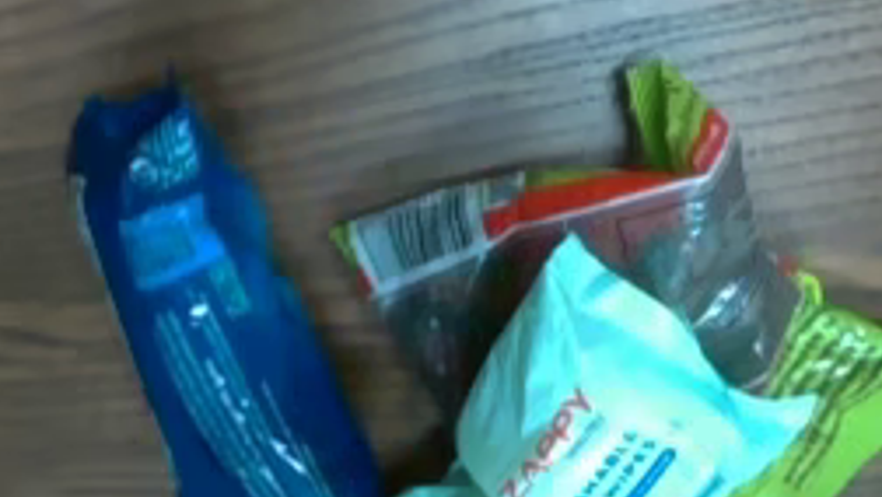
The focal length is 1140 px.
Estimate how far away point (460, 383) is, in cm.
30.3
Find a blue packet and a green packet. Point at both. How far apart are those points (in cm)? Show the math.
Blue packet: pixel (274, 463), depth ≈ 29.2 cm
Green packet: pixel (446, 253), depth ≈ 29.7 cm
Gap across the image ≈ 6.9 cm
Depth gap = 29.7 − 29.2 = 0.5 cm
Total distance = √(gap across the image² + depth gap²) = √(6.9² + 0.5²) = 6.9 cm
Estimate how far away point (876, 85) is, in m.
0.34
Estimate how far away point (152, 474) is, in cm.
32.4
